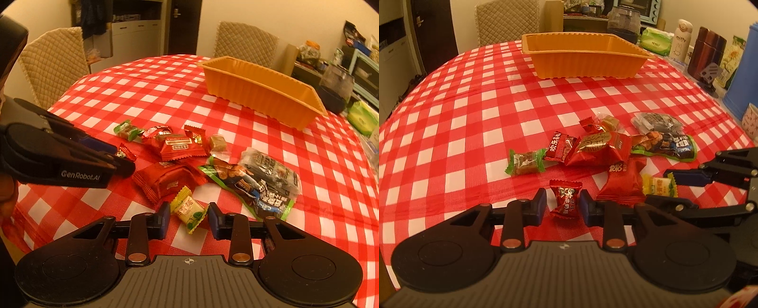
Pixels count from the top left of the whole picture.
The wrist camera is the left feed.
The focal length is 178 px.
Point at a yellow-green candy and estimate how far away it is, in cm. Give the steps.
Position in the image: (190, 211)
Edges: (174, 197), (200, 222)
Size in the image = √((200 − 174)² + (222 − 197)²) = 36 px
Real size ≈ 3.4 cm
Depth = focal length × real size ÷ size in the image = 178 × 3.4 ÷ 36 = 16.8 cm
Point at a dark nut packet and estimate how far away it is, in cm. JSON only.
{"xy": [251, 187], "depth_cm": 17.5}
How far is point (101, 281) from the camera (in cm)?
4.1
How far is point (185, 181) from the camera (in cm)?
18.6
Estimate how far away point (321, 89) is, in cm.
43.6
